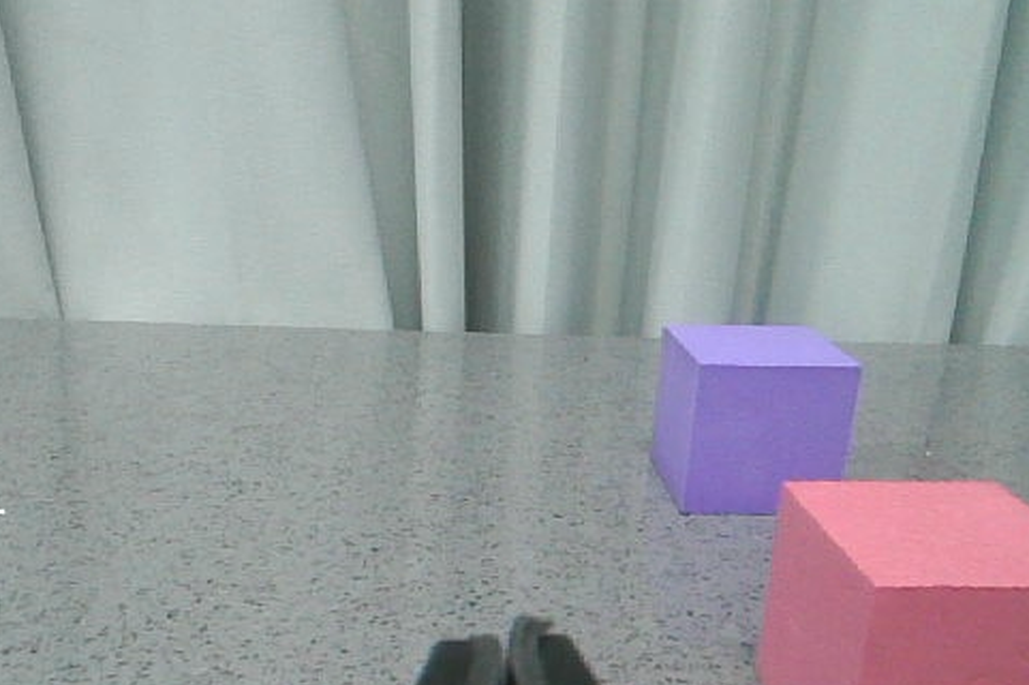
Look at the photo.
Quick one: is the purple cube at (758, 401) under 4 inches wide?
yep
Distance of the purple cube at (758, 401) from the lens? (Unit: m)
~0.386 meters
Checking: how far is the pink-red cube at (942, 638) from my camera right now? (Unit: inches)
~9.1 inches
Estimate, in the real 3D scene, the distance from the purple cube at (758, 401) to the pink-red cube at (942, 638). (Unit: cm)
~16.7 centimeters
